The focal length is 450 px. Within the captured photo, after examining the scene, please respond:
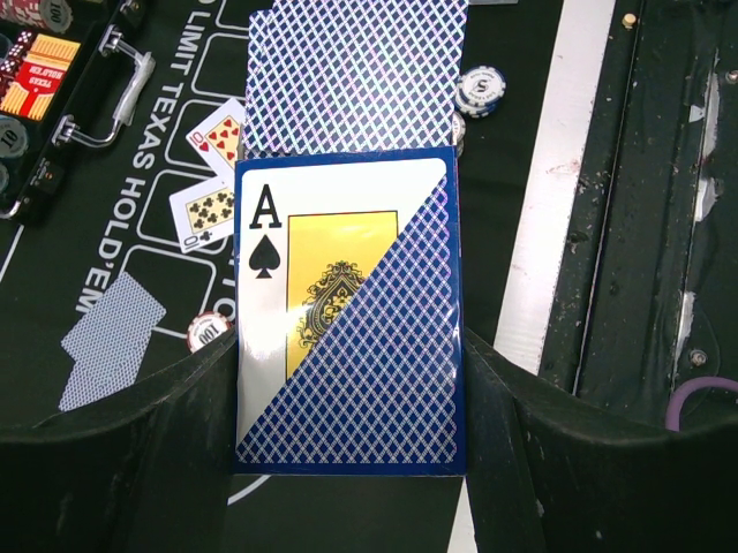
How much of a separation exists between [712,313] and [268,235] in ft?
1.16

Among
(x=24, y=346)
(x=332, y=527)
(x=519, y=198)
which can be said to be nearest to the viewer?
(x=332, y=527)

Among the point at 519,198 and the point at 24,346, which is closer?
the point at 519,198

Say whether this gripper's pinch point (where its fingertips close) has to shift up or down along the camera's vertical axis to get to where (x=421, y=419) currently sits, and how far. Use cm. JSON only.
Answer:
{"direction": "down", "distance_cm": 1.8}

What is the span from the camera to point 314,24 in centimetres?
14.1

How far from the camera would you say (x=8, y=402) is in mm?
405

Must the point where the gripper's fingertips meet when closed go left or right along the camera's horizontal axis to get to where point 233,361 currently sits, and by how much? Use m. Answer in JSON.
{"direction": "left", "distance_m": 0.030}

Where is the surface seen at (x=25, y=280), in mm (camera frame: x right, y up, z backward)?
(-335, 2, -432)

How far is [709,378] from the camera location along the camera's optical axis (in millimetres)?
275

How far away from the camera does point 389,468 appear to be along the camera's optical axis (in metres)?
0.12

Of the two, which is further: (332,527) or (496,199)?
(496,199)

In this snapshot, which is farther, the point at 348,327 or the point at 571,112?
the point at 571,112

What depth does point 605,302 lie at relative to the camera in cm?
35.4

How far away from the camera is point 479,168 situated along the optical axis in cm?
39.1

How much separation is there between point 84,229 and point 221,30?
0.811 feet

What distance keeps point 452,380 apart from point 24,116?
1.754ft

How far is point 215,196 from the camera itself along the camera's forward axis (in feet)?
1.39

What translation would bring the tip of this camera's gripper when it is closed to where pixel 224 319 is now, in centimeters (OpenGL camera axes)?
(-11.9, -1.3, -23.4)

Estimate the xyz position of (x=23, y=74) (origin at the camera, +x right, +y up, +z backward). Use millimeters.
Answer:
(-356, 212, -456)

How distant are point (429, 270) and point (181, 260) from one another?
1.136 feet

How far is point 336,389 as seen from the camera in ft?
0.40

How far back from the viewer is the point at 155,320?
1.319ft

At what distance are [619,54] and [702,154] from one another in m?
0.12

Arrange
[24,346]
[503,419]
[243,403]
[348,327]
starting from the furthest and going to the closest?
[24,346]
[348,327]
[243,403]
[503,419]

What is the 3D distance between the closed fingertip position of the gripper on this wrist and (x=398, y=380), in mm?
33

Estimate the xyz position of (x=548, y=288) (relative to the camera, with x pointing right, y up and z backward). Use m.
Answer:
(0.141, -0.005, -0.360)

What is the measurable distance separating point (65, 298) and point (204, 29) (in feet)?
1.01
